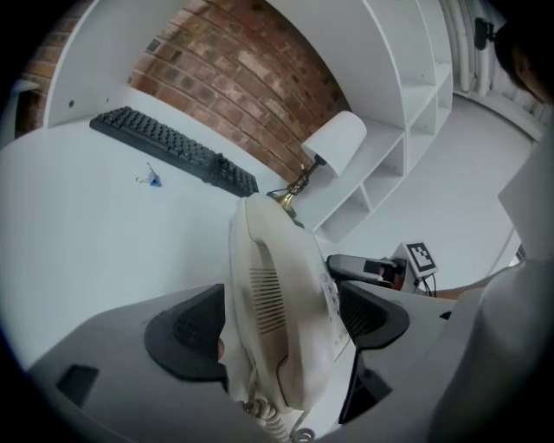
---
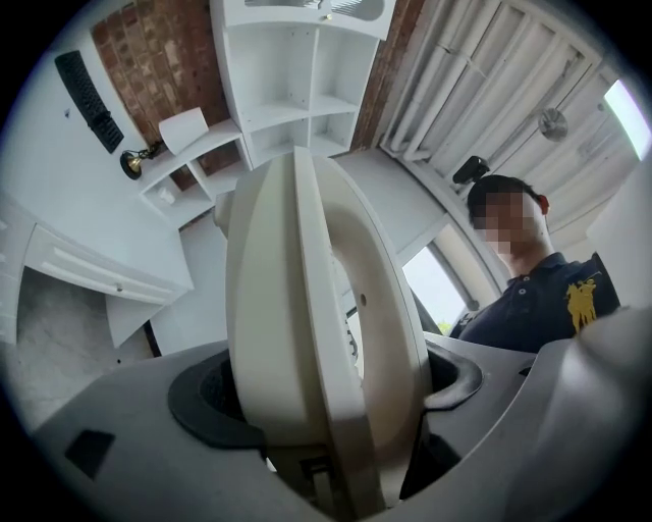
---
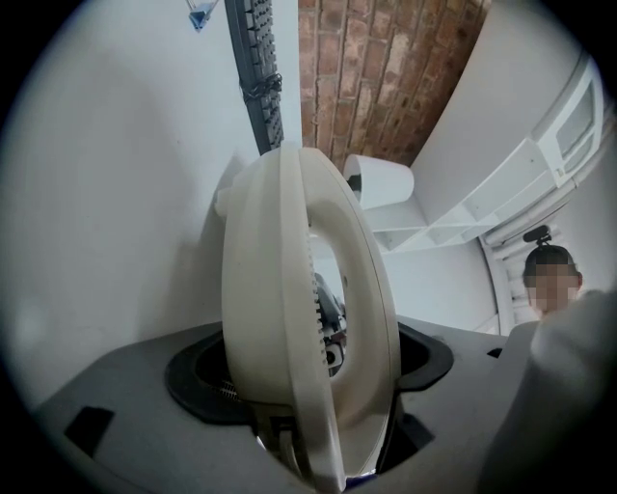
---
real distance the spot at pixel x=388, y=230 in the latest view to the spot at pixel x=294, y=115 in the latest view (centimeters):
43
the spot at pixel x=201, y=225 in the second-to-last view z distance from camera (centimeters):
101
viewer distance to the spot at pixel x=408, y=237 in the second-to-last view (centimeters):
121
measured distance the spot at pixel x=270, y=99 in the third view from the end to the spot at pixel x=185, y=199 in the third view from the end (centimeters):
45
